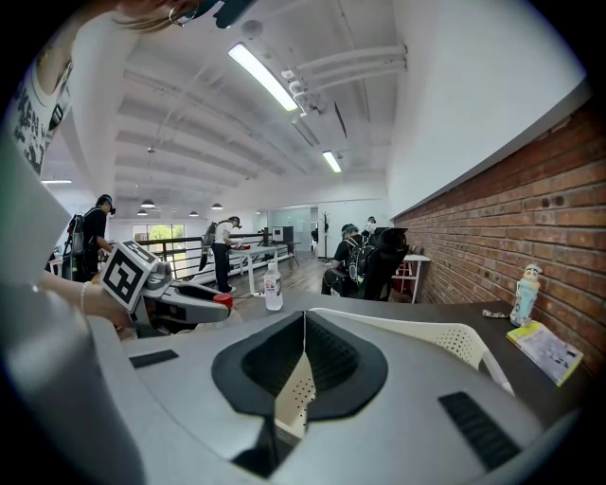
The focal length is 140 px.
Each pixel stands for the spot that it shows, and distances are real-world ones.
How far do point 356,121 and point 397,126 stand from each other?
0.794 m

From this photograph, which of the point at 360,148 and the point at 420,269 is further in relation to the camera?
the point at 360,148

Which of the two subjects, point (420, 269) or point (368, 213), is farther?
point (368, 213)

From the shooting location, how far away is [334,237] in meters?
4.906

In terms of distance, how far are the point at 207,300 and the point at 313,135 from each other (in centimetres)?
288.6

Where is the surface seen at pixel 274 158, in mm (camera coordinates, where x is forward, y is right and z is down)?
(4445, -1058, -2810)

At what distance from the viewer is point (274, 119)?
2.459 metres

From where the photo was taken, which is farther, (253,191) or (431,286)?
(253,191)

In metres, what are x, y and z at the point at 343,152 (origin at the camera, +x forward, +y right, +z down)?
(3.440, 1.028, -2.400)

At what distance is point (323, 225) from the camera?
16.522 ft

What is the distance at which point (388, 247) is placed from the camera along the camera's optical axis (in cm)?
108.0

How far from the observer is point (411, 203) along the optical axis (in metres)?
1.741

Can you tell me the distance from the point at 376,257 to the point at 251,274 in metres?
2.044

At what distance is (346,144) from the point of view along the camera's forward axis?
121.16 inches

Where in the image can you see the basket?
(454,342)

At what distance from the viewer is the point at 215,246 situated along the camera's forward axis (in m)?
2.268

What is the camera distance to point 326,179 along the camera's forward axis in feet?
16.170

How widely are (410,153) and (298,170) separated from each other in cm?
414.3
